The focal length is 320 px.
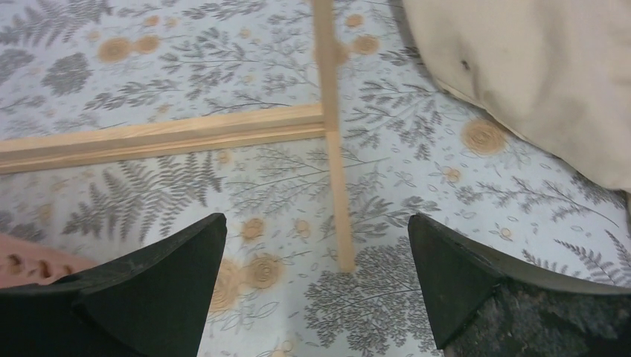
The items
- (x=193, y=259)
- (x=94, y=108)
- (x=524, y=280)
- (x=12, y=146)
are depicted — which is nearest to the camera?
(x=524, y=280)

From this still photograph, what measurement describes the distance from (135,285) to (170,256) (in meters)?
0.017

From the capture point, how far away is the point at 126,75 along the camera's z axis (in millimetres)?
368

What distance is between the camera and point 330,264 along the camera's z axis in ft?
0.898

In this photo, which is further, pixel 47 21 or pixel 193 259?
pixel 47 21

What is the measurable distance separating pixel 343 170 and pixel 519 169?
0.162 m

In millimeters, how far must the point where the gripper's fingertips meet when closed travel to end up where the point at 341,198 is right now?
123

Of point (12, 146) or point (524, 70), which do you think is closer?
point (524, 70)

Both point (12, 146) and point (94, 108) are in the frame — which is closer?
point (12, 146)

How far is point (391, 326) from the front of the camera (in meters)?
0.252

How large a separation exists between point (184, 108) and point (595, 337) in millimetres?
363

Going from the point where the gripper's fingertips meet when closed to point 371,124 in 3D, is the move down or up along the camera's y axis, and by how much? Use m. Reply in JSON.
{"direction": "up", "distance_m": 0.076}

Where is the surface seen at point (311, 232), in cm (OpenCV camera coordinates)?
(-0.6, 4.4, 28.5)

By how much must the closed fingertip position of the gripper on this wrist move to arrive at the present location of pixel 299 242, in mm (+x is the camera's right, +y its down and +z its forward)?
(-16, 34, 133)

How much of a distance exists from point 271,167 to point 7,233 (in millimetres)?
262

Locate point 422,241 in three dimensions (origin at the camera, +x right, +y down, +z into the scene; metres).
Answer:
(0.043, 0.024, 0.132)

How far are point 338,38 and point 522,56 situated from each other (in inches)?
7.40

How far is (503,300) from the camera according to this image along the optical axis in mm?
74

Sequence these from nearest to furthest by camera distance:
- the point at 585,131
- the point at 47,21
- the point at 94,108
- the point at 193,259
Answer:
the point at 193,259
the point at 585,131
the point at 94,108
the point at 47,21

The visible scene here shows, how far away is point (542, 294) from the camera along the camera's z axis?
0.061 meters

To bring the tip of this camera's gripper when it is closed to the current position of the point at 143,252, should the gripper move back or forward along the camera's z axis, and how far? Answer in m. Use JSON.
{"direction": "back", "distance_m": 0.052}

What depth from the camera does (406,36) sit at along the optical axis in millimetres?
358

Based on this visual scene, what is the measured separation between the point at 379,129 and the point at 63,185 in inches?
12.66

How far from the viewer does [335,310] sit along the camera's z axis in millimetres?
260

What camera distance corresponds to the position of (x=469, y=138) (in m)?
0.306

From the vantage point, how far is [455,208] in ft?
0.927

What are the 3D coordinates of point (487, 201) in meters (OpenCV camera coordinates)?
(0.149, 0.017, 0.283)
